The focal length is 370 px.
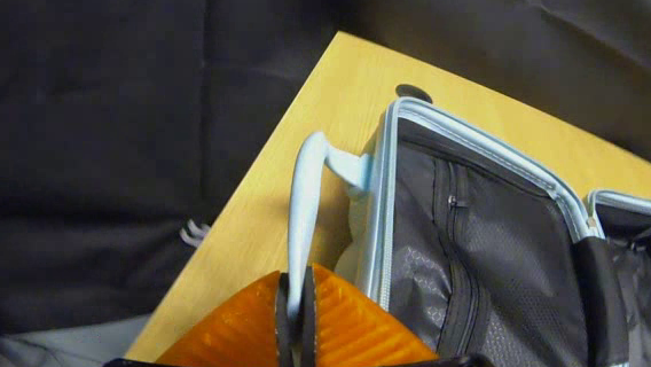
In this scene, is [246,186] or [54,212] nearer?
[246,186]

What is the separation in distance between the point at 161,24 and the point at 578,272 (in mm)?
653

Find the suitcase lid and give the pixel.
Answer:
(475,263)

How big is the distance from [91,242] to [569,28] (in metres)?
0.98

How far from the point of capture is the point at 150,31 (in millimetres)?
494

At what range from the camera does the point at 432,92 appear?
1.607 ft

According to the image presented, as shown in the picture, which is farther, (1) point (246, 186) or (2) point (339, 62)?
(2) point (339, 62)

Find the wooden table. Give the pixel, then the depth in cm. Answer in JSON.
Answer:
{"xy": [314, 102], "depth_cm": 37.7}

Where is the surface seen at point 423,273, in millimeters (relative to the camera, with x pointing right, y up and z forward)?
(57, -62, 206)

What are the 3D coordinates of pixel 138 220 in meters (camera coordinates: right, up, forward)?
(-0.409, -0.109, 0.737)

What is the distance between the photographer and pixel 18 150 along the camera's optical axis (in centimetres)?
44.2

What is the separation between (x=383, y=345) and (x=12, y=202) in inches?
25.85

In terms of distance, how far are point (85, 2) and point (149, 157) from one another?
0.36 metres

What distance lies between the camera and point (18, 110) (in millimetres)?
411

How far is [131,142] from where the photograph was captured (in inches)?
24.09

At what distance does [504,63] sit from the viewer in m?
0.53

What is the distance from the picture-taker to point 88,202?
0.61m

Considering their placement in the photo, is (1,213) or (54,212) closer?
(1,213)

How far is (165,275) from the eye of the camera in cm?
82.5
